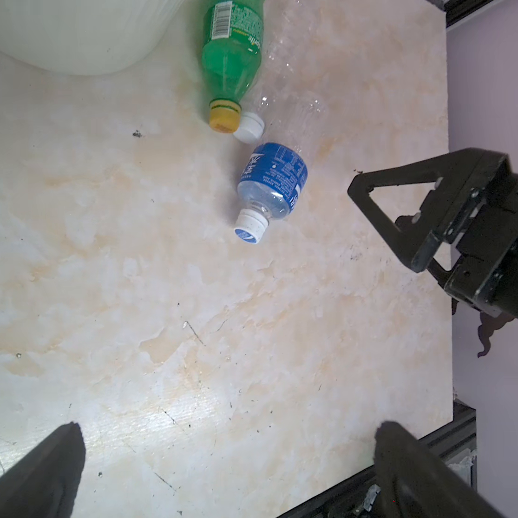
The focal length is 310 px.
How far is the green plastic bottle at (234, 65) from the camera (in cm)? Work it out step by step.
Real span ≈ 5.5 cm
Opposite edges: (201, 64), (258, 67)
Span in pixels = √((258 − 201)² + (67 − 64)²) = 57 px
Distance = focal length × real span / span in pixels = 310 × 5.5 / 57 = 29.9 cm
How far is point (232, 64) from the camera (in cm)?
29.1
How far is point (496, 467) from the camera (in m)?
0.59
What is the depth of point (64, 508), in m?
0.09
